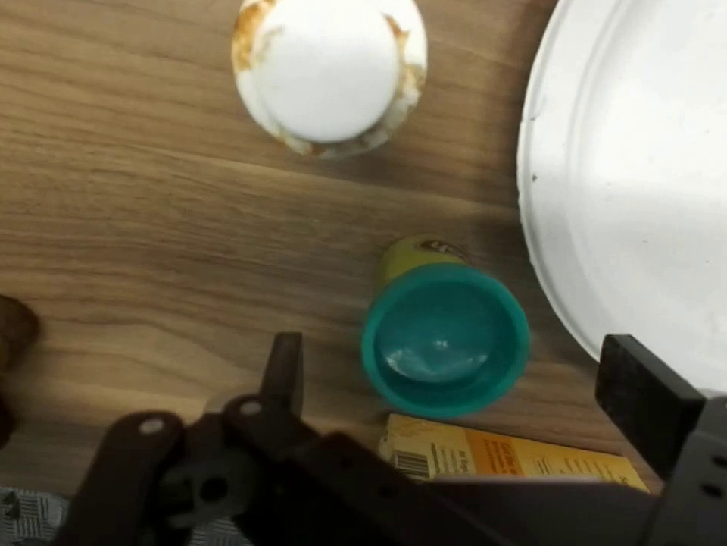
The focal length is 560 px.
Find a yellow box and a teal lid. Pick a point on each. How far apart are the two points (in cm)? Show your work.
Yellow box: pixel (431, 448), depth ≈ 22.5 cm
Teal lid: pixel (444, 336), depth ≈ 17.3 cm
Gap across the image ≈ 5.1 cm
Depth gap = 22.5 - 17.3 = 5.2 cm
Total distance = √(gap across the image² + depth gap²) = √(5.1² + 5.2²) = 7.3 cm
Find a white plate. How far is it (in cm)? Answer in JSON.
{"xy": [673, 156], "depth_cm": 19.8}
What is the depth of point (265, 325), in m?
0.23
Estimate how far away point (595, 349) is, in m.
0.20
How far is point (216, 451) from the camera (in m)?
0.11
